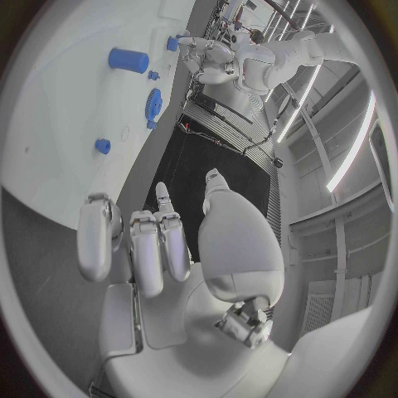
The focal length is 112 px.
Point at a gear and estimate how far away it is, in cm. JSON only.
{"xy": [153, 104], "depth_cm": 19.7}
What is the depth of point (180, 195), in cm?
92.0
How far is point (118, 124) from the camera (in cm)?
13.1
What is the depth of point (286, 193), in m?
1.766
